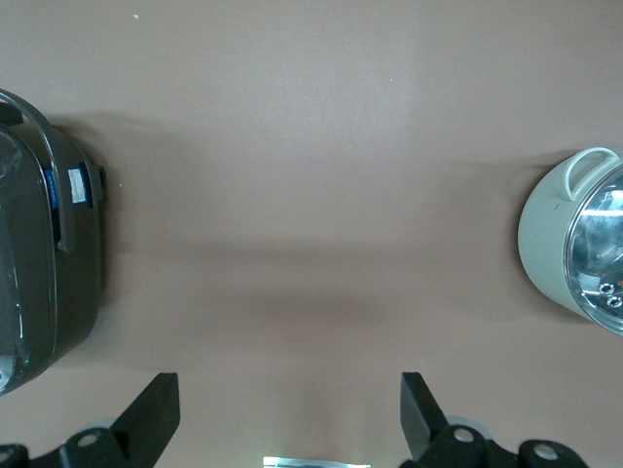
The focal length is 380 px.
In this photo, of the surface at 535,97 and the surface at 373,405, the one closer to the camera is the surface at 535,97.
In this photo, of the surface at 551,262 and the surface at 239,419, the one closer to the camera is the surface at 551,262.
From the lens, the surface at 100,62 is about 0.542 m away.
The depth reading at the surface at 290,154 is 0.564 m.
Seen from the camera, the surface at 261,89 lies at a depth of 0.547 m.
